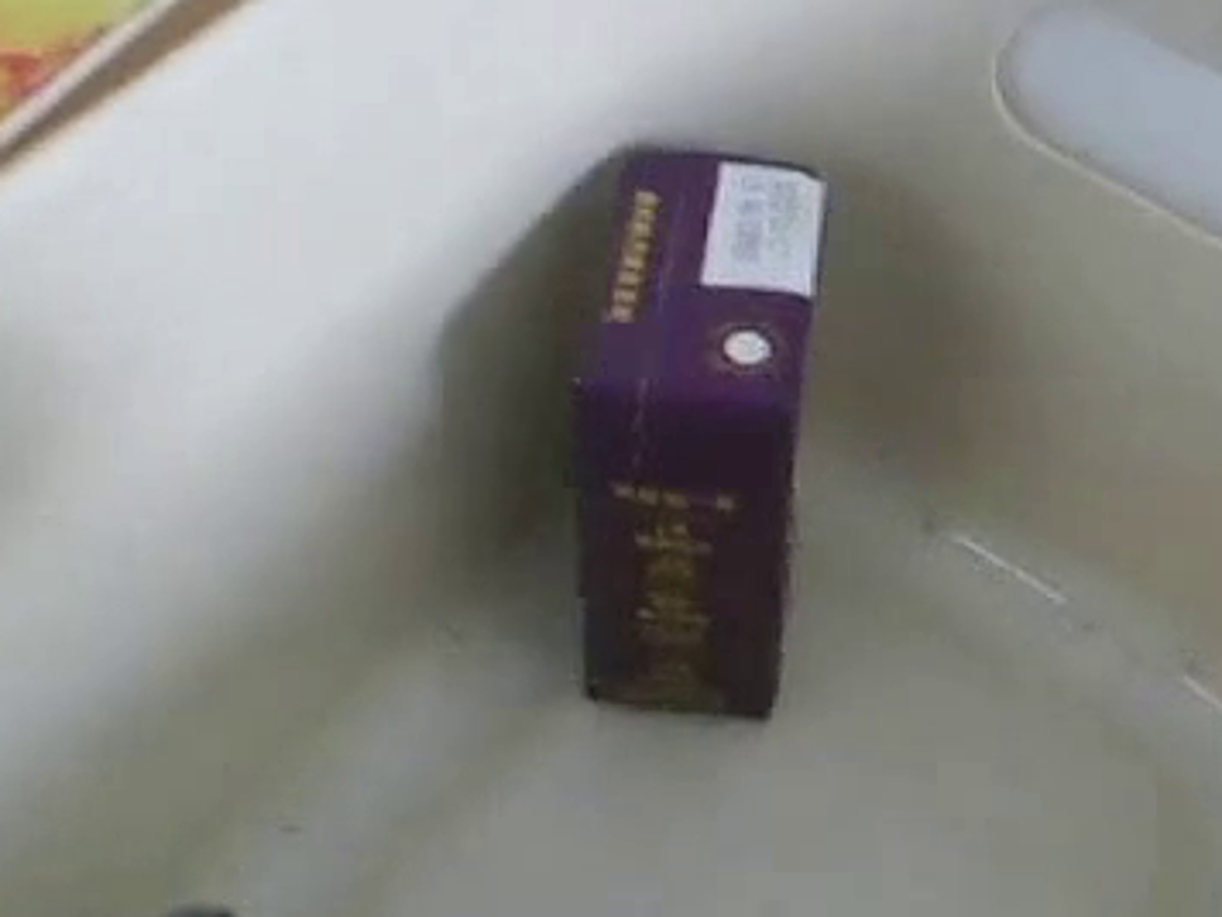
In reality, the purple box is 0.030 m wide.
